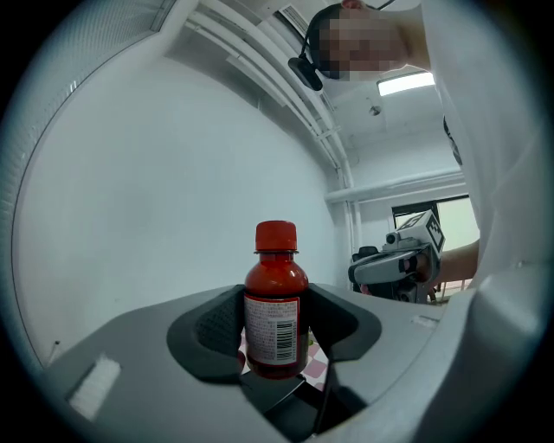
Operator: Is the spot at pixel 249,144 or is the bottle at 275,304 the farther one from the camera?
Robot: the spot at pixel 249,144
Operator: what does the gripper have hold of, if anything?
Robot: a small red bottle with a red cap
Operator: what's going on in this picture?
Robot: a fisheye view from a gripper in a white-walled room, with a small red bottle between its dark jaws and a person with a blurred face leaning in at the upper right, holding a grey device.
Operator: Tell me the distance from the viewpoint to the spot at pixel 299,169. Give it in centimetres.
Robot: about 147 cm
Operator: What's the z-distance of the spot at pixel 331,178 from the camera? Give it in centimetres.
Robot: about 224 cm
